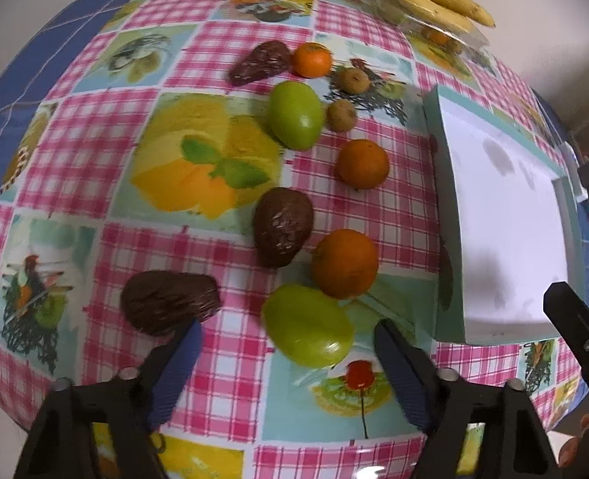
Roughly how far is the spot at pixel (430,310) from the mandarin at (312,59) in the actual scene? Straight line: 21.9 cm.
nearer the camera? the orange at (344,264) or the mandarin at (312,59) The orange is nearer the lens.
Please estimate how far the spot at pixel (424,215) lies from the orange at (344,264). ~10.0 cm
Now find how far the spot at pixel (439,222) is from the dark avocado at (168,307). 19.3 cm or so.
How far is the spot at pixel (261,67) from the spot at pixel (188,219)? Approximately 13.4 cm.
What depth does the camera see the dark avocado at (168,307) at? Estimated at 11.7 cm.
